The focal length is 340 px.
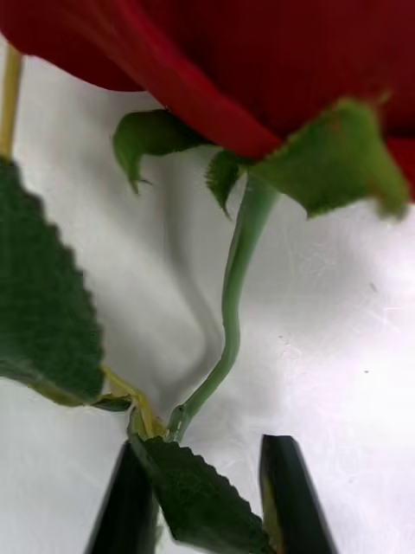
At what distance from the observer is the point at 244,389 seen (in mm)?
108

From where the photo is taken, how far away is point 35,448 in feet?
0.355

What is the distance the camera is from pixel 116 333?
0.101 meters

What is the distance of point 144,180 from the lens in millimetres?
90

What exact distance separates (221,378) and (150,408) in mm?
25

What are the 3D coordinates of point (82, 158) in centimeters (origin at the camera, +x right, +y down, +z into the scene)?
(-3.1, -3.1, 8.8)

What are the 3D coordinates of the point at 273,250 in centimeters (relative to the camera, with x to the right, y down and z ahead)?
(2.0, -0.8, 9.8)

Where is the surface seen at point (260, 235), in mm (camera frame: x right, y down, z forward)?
(16, -12, 96)

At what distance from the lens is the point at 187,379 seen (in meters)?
0.106

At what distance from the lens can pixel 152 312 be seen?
10.0 centimetres

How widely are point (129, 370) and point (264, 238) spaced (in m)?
0.057

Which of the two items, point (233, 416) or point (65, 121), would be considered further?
point (233, 416)

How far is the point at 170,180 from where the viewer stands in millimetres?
91

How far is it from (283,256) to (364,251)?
0.081 ft

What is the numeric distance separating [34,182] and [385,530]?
0.560 ft

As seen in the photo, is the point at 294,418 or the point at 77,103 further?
the point at 294,418

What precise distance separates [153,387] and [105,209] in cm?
5.5

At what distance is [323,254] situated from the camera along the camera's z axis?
9.9cm

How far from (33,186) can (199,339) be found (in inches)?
2.46

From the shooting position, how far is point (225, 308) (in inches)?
3.98
